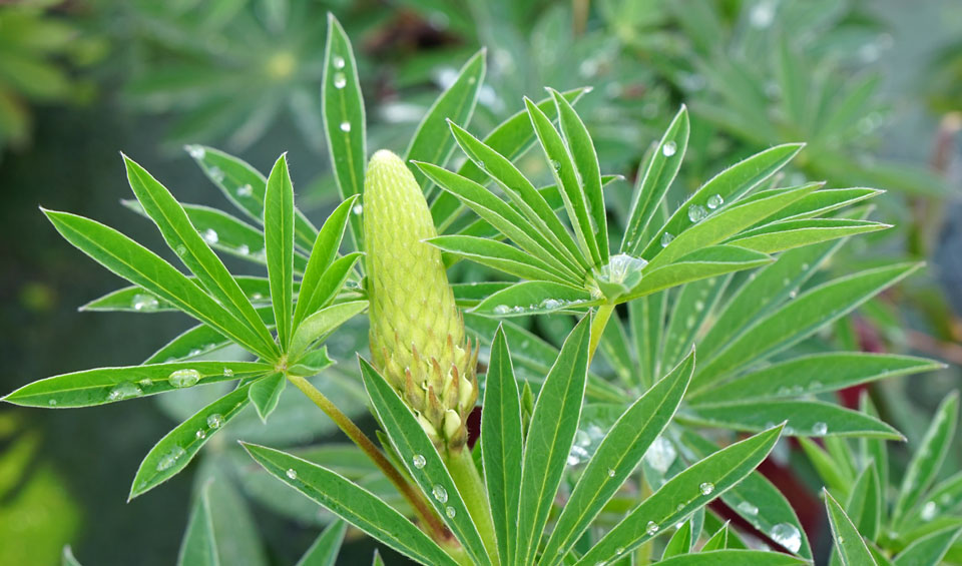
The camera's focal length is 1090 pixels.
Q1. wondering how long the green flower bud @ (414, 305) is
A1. Maybe 6.4 cm.

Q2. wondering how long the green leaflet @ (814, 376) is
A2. Maybe 6.5 cm.

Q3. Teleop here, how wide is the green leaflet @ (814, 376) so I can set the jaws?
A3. Roughly 1.0 cm.

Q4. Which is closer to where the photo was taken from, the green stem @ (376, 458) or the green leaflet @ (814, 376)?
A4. Going with the green stem.

